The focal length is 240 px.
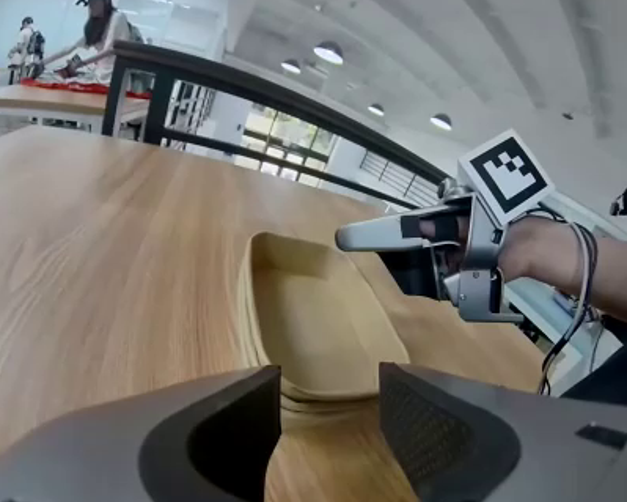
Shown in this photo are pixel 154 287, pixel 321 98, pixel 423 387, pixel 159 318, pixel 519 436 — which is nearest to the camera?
pixel 519 436

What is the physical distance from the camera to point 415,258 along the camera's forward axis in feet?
0.781

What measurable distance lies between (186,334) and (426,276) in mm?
239

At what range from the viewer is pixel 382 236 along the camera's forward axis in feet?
0.657

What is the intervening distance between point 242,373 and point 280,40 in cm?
658.5

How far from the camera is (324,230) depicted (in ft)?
1.623

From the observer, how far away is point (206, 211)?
37.4 cm

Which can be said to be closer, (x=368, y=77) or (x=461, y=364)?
(x=461, y=364)

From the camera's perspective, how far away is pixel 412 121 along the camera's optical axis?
18.473 ft

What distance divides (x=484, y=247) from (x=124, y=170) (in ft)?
1.830

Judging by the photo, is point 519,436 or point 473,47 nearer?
point 519,436

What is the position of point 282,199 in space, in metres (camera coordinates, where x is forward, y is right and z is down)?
(0.561, -0.076, -0.124)

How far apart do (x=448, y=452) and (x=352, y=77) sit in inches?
271.11

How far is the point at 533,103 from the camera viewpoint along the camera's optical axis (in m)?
3.142

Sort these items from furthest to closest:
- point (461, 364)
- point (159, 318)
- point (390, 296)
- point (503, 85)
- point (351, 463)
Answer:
point (503, 85) > point (390, 296) > point (461, 364) > point (159, 318) > point (351, 463)

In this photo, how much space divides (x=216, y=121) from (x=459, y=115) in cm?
606.5

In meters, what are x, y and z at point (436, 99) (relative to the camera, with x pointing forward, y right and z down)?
(4.895, 3.032, -3.814)

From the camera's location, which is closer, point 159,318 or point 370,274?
point 159,318

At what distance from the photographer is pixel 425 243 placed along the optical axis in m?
0.187

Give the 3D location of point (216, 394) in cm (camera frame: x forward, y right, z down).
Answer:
(7.8, -3.6, 5.3)

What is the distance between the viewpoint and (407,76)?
4.518 m

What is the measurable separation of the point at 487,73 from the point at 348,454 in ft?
18.737

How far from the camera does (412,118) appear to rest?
18.556ft
